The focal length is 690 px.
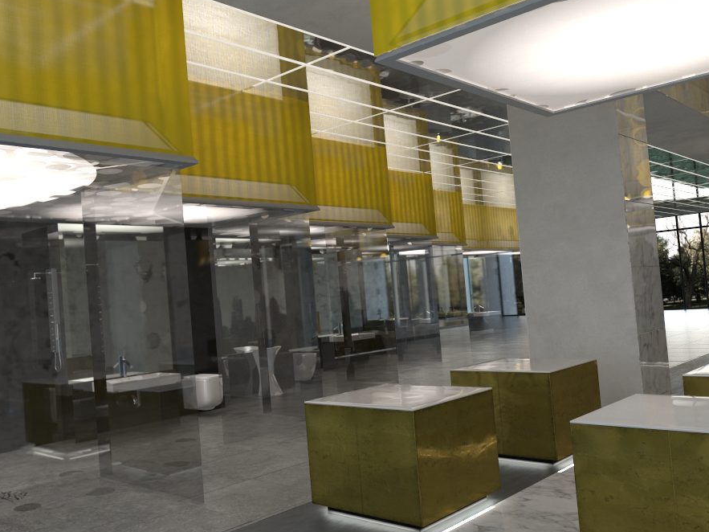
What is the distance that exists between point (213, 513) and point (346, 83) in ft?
25.6

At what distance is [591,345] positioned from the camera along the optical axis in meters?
11.7

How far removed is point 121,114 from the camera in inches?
273

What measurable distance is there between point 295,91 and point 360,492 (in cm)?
768

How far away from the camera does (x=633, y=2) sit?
17.9ft

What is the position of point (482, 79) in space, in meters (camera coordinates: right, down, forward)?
(1.15, -1.74, 6.90)

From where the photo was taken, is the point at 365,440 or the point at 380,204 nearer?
the point at 365,440

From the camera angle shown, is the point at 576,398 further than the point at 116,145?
Yes

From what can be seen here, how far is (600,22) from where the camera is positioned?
228 inches

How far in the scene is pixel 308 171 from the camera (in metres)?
12.8

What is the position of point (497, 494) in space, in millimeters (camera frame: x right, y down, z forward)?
(1466, 2438, 7744)

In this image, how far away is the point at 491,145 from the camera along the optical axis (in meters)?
19.2

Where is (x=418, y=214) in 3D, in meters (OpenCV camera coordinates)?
(1.86, -1.58, 21.93)

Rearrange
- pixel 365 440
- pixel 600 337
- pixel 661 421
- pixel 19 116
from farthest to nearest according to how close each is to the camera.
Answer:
pixel 600 337
pixel 365 440
pixel 19 116
pixel 661 421

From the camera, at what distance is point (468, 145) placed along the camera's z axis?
18.8 m

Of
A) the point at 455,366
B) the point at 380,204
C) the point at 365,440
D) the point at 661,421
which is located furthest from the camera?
the point at 455,366

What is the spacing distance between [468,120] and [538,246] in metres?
4.87

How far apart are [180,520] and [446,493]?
268 cm

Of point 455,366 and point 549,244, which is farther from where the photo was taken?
point 455,366

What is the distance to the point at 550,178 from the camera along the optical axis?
39.5 ft

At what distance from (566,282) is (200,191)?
5.99 m

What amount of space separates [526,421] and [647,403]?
2.80m

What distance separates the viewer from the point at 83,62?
6611mm
